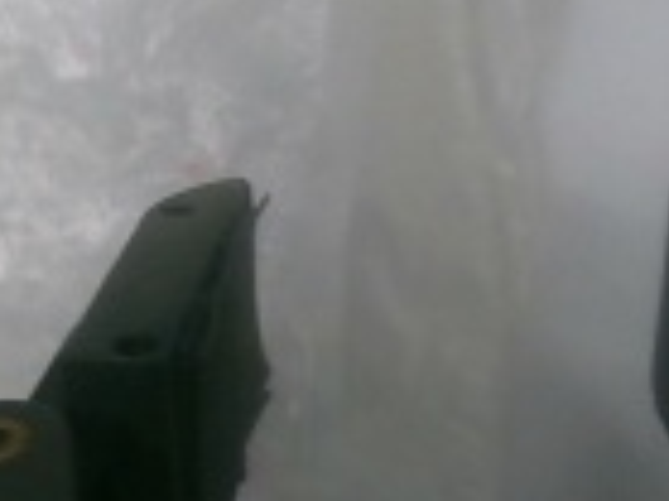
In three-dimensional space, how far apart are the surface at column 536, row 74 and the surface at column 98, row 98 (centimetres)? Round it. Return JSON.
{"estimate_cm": 7}

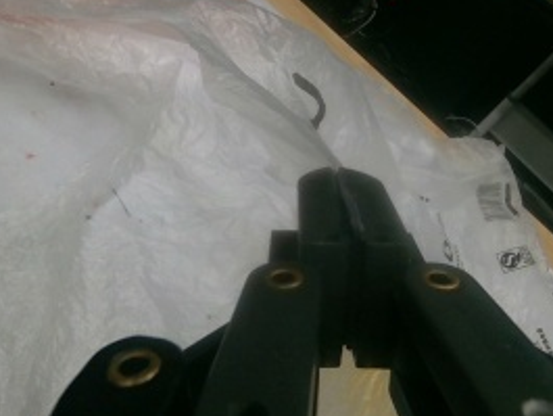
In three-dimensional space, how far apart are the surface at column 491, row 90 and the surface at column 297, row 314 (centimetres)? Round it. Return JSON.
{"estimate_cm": 170}

